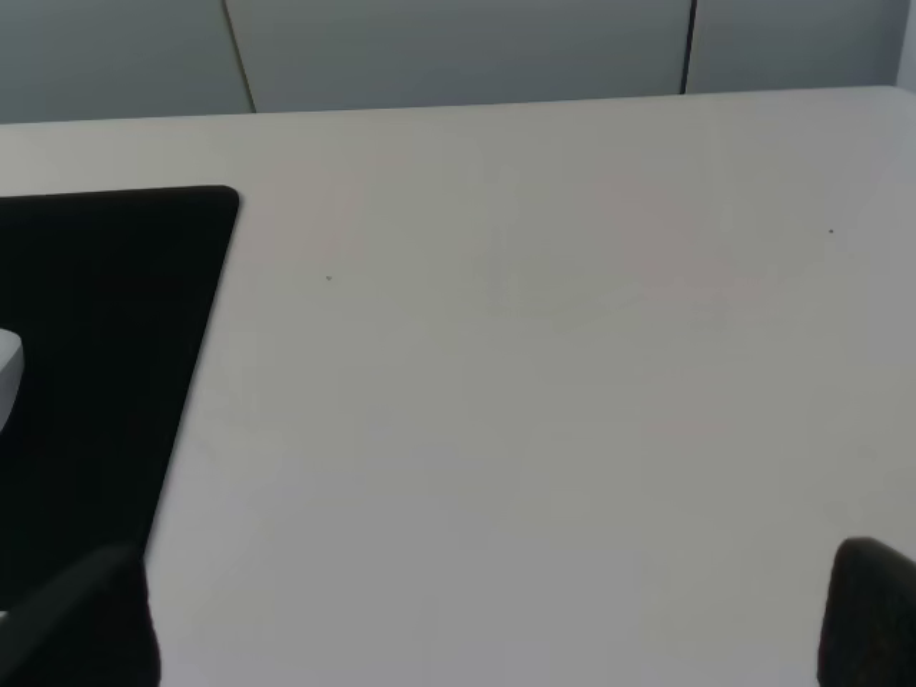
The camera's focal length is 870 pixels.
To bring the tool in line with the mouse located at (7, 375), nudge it left.
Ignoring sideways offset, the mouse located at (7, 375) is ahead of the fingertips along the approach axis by 33.2 cm.
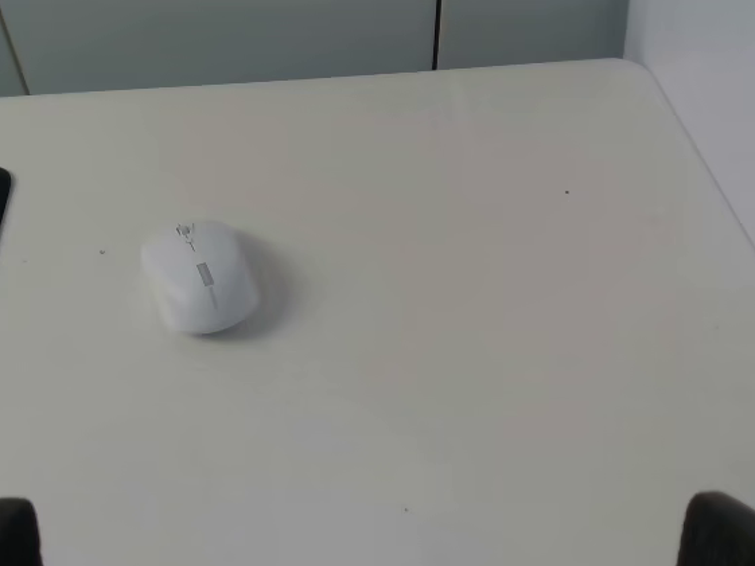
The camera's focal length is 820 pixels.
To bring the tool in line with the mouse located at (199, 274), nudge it left.
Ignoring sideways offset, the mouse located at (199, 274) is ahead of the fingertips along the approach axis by 34.4 cm.
